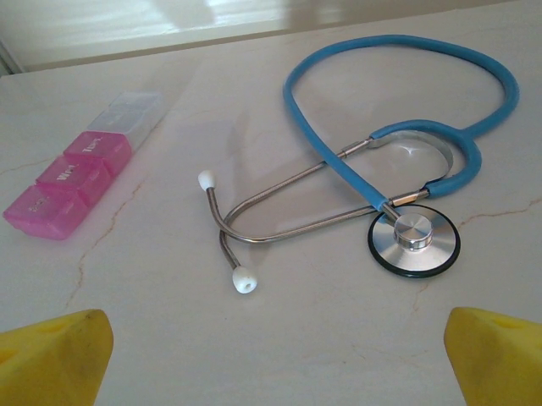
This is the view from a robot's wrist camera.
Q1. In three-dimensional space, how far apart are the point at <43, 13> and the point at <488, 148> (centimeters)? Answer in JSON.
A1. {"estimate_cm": 47.9}

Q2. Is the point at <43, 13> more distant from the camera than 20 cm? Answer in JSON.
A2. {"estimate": true}

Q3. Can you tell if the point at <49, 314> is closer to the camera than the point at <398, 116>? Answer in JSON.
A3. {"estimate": true}

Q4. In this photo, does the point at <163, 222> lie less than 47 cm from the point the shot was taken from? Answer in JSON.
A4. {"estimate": true}

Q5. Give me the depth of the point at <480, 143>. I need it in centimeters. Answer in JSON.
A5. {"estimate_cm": 23.1}

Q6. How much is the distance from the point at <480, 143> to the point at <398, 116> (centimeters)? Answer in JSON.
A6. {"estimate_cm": 6.1}

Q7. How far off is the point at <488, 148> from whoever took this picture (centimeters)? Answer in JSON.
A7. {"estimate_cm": 22.7}

